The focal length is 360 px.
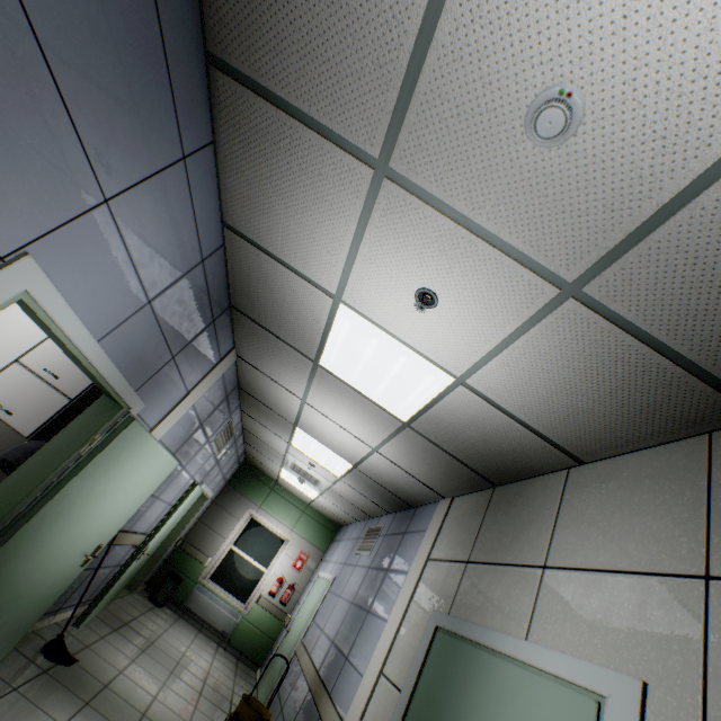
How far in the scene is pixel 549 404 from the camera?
85.1 inches

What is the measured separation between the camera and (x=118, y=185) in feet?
5.59

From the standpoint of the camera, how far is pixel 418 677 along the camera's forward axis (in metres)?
2.61

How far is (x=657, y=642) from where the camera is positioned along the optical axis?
1.42 meters

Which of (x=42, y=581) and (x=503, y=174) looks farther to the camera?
(x=42, y=581)

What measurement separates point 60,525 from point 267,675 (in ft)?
19.4

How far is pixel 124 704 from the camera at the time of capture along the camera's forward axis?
3.73 metres

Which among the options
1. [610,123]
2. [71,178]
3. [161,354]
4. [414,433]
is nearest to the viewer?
[610,123]

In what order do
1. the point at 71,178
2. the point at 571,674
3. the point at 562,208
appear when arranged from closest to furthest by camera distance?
the point at 562,208
the point at 71,178
the point at 571,674

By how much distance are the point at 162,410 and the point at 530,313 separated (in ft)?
11.0

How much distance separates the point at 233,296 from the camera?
3.25 meters

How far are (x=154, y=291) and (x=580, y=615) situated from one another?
304 cm

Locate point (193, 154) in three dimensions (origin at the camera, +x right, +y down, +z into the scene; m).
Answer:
(-0.92, -1.13, 1.99)

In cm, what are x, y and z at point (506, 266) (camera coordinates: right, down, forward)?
(67, -43, 166)

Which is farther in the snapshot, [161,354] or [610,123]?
[161,354]

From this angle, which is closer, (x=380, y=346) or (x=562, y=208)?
(x=562, y=208)

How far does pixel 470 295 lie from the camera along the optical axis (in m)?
1.88

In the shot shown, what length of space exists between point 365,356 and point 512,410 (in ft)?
3.67

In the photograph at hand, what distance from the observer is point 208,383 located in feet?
13.3

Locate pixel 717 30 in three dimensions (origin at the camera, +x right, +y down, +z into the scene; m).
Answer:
(0.89, -0.83, 0.90)

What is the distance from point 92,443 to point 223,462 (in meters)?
4.87

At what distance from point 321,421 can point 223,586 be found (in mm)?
6372

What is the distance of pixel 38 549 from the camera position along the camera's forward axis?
273 centimetres
